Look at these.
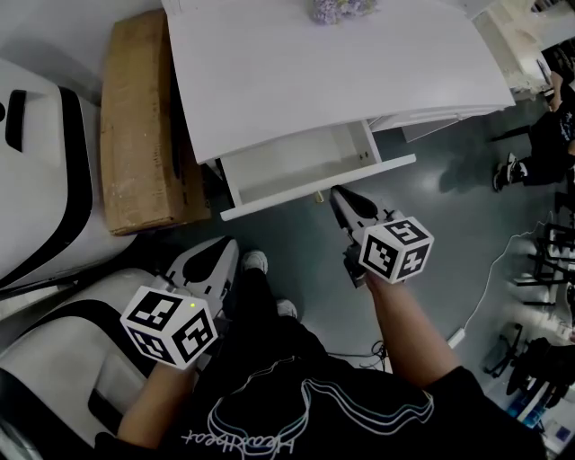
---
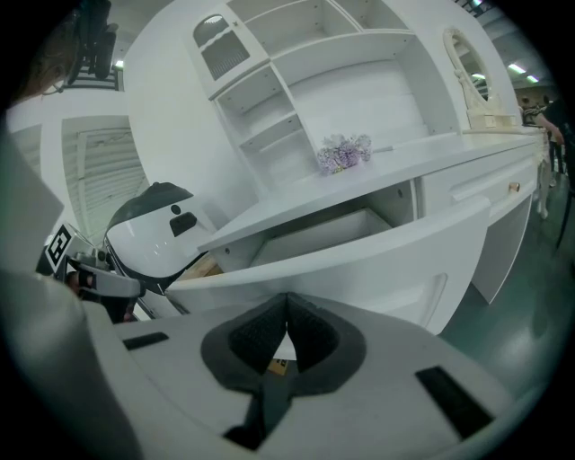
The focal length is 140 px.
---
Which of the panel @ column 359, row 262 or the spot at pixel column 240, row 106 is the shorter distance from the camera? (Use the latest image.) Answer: panel @ column 359, row 262
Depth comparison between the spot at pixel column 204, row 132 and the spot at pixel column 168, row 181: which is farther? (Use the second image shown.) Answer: spot at pixel column 168, row 181
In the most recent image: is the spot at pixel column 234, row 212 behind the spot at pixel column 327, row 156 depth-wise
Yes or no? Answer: Yes
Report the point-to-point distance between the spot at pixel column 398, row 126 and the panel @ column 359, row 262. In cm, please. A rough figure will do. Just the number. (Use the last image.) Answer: 82
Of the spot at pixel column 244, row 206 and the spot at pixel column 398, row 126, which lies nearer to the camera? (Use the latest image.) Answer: spot at pixel column 398, row 126
